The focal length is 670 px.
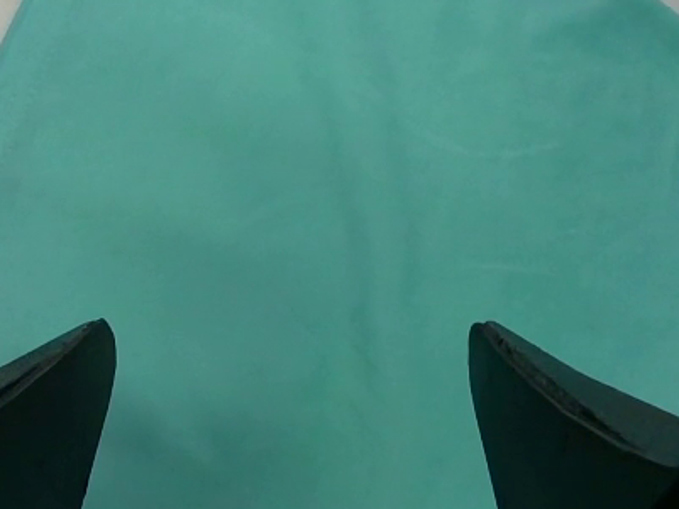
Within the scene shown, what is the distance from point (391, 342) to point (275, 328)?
0.053m

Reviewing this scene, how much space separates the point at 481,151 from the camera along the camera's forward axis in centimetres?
31.9

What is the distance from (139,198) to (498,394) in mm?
172

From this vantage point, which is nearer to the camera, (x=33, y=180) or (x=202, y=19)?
(x=33, y=180)

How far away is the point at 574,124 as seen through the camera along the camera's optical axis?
0.343 metres

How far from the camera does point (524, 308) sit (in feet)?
1.051

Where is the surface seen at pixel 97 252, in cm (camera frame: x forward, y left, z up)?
(24.6, 9.1, 0.1)

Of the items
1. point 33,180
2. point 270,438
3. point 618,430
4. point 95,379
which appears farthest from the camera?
point 270,438

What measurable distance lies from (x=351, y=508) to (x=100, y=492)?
101mm

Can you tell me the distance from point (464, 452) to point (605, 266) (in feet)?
0.401

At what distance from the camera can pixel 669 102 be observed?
37.1 centimetres

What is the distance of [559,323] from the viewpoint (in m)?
0.328

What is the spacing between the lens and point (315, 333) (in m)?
0.277

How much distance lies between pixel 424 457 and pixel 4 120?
0.217m

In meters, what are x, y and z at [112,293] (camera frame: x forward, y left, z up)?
(0.246, 0.085, -0.015)

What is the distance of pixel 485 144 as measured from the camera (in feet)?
1.050

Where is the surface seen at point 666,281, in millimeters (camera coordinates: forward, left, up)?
(358, -173, -14)

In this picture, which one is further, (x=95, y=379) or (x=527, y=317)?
(x=527, y=317)

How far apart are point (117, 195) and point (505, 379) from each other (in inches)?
6.97

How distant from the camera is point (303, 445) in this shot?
0.270m

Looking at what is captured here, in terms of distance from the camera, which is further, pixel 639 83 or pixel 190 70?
pixel 639 83

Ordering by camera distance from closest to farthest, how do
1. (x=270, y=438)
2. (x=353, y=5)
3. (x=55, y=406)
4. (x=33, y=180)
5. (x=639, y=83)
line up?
(x=55, y=406), (x=33, y=180), (x=270, y=438), (x=353, y=5), (x=639, y=83)

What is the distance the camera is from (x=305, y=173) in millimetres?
282
